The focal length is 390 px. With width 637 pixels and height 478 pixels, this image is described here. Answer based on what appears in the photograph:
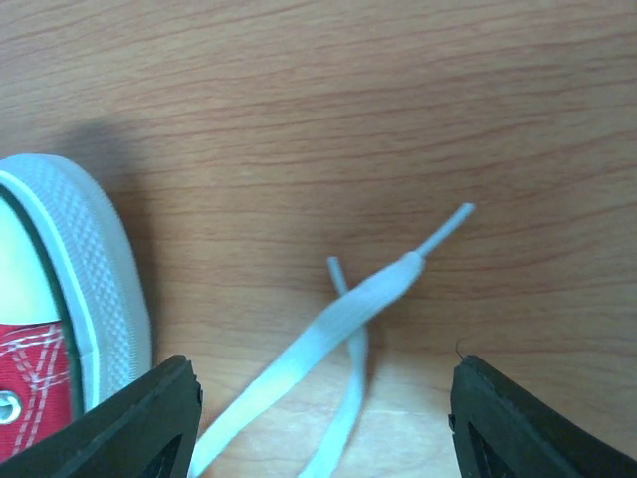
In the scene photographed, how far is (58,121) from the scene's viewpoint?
168 mm

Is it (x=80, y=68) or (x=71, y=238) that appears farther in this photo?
(x=80, y=68)

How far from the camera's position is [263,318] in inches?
5.27

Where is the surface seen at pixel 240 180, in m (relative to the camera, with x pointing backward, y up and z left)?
(-0.135, 0.020, 0.027)

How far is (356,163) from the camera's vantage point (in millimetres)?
120

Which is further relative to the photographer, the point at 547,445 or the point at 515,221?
the point at 515,221

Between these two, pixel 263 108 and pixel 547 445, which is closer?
pixel 547 445

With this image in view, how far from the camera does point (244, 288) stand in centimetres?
13.6

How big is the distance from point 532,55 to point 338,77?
2.11 inches

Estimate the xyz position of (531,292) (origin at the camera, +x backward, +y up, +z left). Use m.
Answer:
(-0.103, -0.014, -0.057)

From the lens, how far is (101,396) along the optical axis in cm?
12.8

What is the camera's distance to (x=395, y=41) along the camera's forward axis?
11.4cm

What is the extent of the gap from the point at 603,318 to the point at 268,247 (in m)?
0.097

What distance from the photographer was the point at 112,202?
0.518ft

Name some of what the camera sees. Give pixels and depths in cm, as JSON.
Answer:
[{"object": "toe cap", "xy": [24, 274], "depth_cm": 11.6}]

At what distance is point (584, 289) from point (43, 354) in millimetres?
154

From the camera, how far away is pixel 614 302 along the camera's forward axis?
3.79 inches
